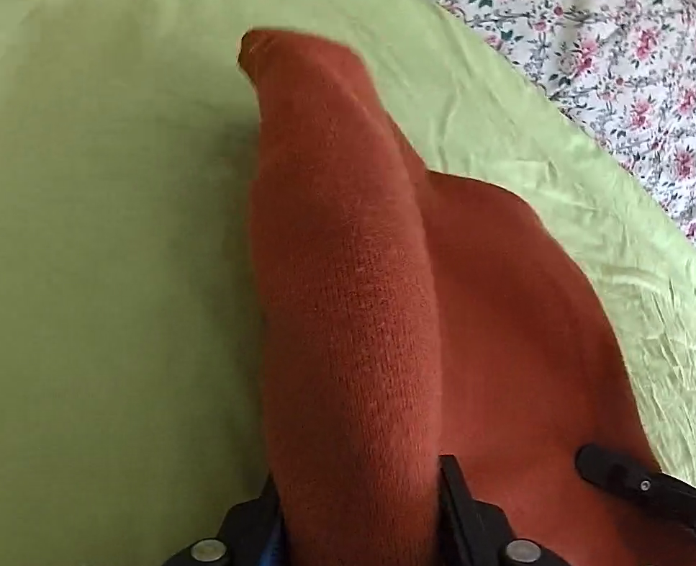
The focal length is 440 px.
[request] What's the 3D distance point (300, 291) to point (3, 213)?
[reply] The distance is about 128mm.
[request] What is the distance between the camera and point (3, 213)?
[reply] 134mm from the camera.
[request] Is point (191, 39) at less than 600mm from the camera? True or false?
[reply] true
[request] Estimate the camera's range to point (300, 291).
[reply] Depth: 111mm.
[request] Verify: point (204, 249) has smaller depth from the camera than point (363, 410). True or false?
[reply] false
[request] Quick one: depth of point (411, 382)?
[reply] Its depth is about 99mm.
